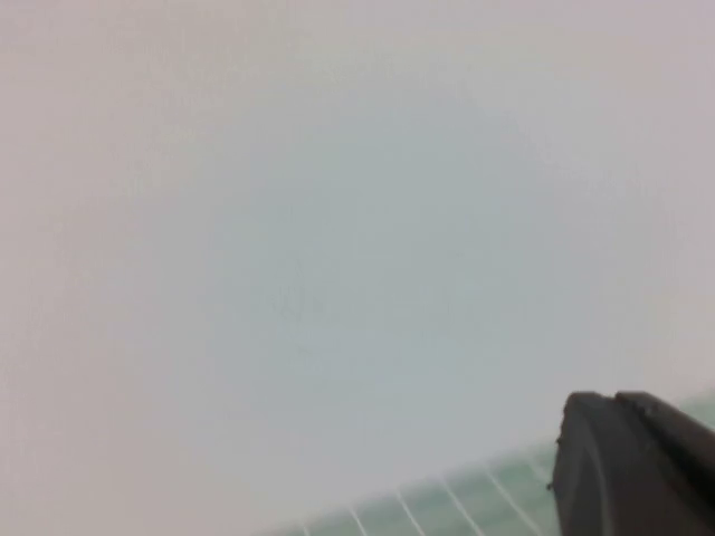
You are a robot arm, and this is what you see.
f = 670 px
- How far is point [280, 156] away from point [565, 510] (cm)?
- It's about 38.2 cm.
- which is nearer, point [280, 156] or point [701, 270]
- Point [280, 156].
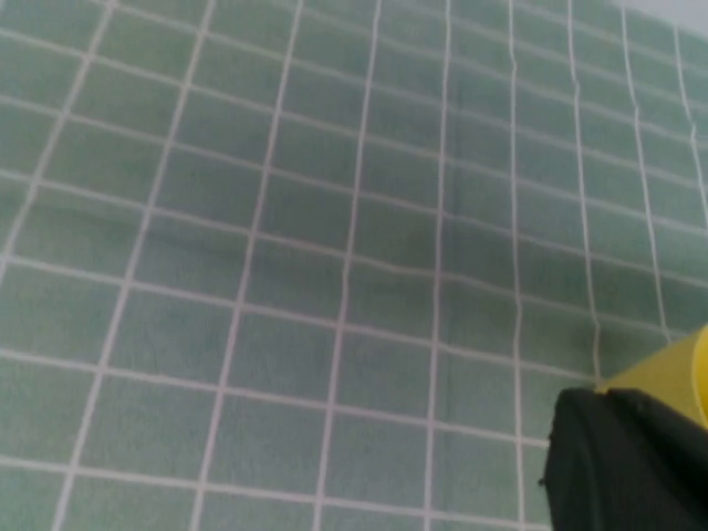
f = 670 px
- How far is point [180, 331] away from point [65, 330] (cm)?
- It's about 4.5 cm.
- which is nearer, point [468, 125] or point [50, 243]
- Point [50, 243].
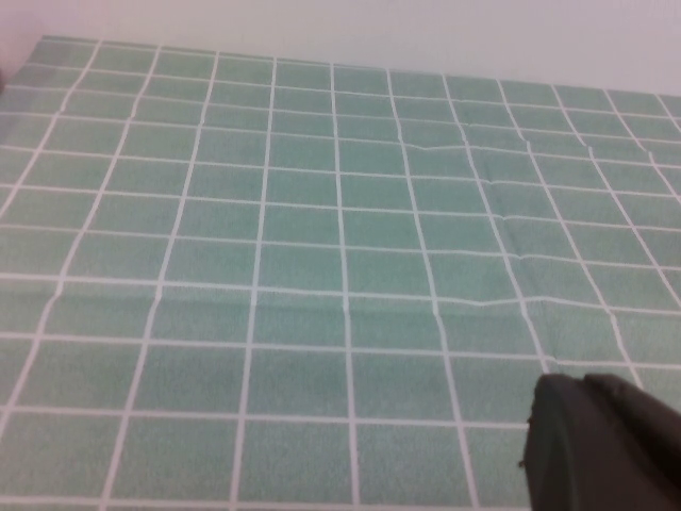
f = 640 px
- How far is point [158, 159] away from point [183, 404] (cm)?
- It's about 20.7 cm.
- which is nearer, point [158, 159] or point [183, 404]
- Point [183, 404].
